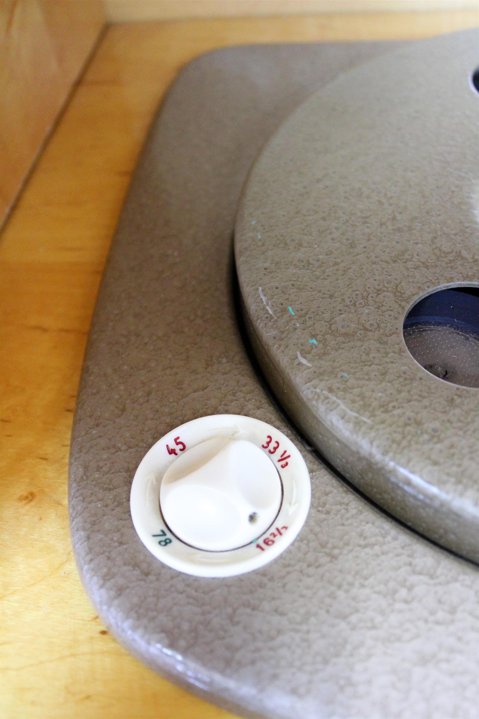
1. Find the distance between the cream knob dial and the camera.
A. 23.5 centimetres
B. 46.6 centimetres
A
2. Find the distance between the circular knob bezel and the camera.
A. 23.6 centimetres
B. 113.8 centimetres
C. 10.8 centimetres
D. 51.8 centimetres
A
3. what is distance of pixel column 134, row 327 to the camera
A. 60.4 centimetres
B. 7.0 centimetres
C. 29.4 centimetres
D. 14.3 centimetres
C
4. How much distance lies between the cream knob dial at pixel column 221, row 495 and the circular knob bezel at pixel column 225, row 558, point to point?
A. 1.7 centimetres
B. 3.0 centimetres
A
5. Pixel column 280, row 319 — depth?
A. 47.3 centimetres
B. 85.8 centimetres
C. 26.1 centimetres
C
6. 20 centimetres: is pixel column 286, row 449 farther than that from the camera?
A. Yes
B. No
A
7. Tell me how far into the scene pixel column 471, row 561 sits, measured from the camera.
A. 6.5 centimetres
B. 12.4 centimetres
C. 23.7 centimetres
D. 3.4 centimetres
C
